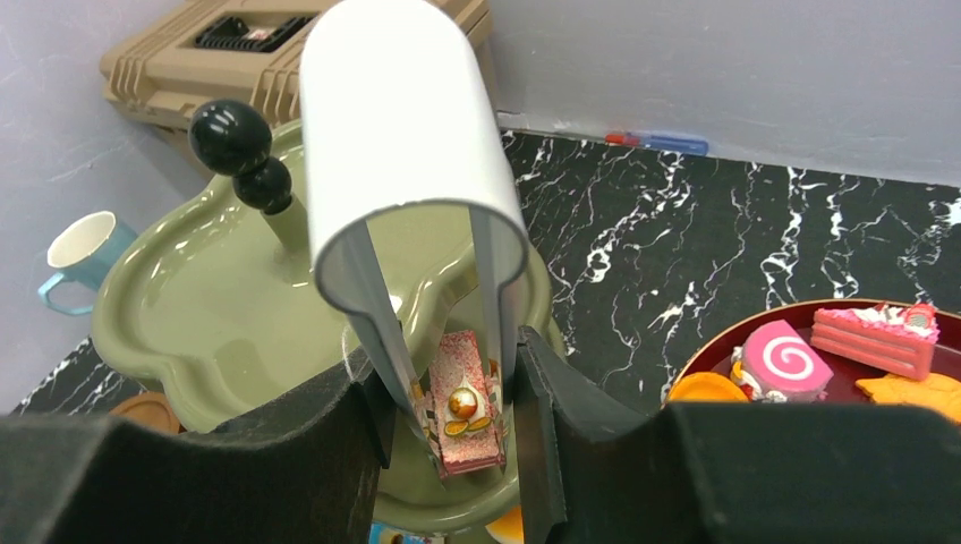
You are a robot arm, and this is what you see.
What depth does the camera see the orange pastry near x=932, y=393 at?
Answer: 33 cm.
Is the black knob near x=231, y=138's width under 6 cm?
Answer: Yes.
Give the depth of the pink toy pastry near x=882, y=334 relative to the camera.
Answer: 35 cm.
